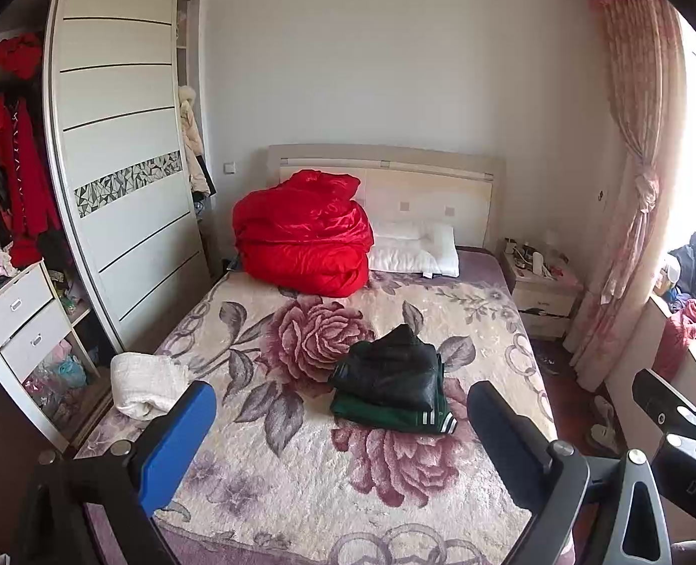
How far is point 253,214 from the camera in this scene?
3.876 feet

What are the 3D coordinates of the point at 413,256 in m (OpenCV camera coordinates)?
(0.297, -0.117, 1.365)

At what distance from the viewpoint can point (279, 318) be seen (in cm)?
106.3

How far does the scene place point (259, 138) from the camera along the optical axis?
1686mm

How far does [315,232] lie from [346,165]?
24.50 inches

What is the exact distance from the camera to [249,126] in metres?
1.652

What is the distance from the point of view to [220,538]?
1.398 feet

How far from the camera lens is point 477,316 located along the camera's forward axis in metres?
1.075

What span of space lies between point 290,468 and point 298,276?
704 millimetres

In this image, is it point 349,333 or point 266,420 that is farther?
point 349,333

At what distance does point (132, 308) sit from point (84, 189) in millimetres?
648

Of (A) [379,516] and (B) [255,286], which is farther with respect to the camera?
(B) [255,286]

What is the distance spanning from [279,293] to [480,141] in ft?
4.539

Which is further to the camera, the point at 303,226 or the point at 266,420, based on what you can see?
the point at 303,226

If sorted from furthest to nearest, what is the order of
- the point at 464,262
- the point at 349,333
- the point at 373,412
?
the point at 464,262
the point at 349,333
the point at 373,412

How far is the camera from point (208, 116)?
5.328ft

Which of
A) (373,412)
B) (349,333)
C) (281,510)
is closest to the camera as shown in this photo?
(281,510)

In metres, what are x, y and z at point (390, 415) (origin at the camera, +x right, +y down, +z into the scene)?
(0.104, 0.322, 0.690)

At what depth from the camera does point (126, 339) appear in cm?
123.5

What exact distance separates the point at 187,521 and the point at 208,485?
110mm

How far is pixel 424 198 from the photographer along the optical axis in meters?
1.624

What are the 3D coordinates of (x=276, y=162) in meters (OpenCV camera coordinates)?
(-0.410, -0.700, 1.647)

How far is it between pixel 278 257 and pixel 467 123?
50.68 inches
